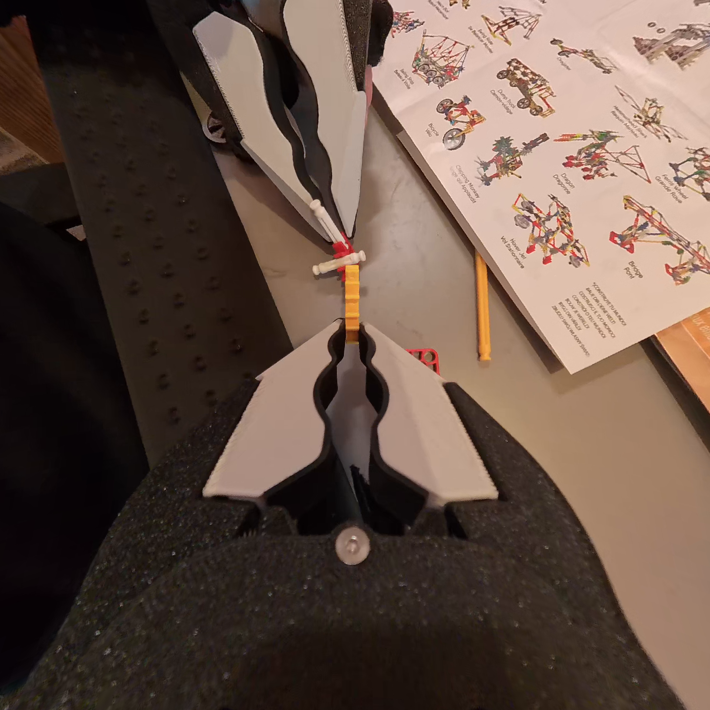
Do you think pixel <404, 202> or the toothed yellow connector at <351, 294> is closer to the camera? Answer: the toothed yellow connector at <351, 294>
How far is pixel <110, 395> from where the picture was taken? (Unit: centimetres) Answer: 20 cm
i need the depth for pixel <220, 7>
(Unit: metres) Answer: 0.12 m
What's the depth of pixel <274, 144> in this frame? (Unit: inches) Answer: 6 in
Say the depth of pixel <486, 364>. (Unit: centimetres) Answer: 17 cm
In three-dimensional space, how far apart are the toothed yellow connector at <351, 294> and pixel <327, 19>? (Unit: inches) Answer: 4 in
